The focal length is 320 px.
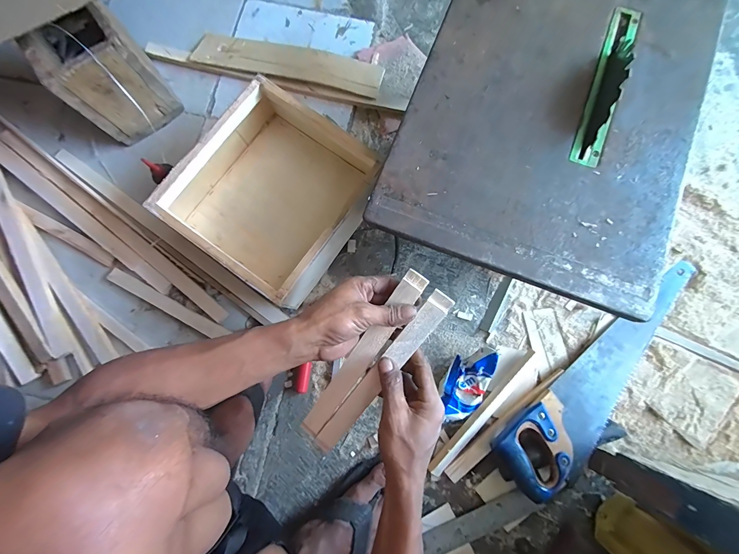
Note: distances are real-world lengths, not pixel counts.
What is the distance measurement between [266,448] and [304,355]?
32.6cm

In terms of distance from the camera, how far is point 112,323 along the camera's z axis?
570mm

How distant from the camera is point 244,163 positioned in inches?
23.36

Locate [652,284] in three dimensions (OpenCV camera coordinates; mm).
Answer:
(304, 8, 340)

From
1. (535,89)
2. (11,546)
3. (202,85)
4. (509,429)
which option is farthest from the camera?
(202,85)

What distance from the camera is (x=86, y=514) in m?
0.14

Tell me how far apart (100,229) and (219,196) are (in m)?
0.24

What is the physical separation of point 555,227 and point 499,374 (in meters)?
0.29

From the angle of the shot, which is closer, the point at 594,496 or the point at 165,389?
the point at 165,389

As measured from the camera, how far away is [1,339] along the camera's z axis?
0.54 m

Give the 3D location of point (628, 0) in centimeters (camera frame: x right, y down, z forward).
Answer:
(33.4, -35.6, 40.6)

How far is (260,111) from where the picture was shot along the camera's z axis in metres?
0.59

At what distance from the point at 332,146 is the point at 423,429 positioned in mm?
462

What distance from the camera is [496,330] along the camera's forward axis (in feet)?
1.87

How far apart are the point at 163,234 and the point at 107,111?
0.22 metres

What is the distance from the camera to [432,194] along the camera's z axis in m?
0.37

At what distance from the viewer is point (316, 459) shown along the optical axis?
21.47 inches

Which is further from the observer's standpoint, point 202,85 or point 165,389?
point 202,85

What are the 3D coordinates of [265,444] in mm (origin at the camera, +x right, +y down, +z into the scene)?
(-182, 293, 551)

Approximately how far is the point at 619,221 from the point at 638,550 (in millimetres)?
457

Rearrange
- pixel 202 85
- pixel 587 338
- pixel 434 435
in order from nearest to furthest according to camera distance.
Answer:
1. pixel 434 435
2. pixel 587 338
3. pixel 202 85

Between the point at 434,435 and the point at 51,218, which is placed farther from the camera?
the point at 51,218

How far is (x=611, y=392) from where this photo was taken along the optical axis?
1.692ft
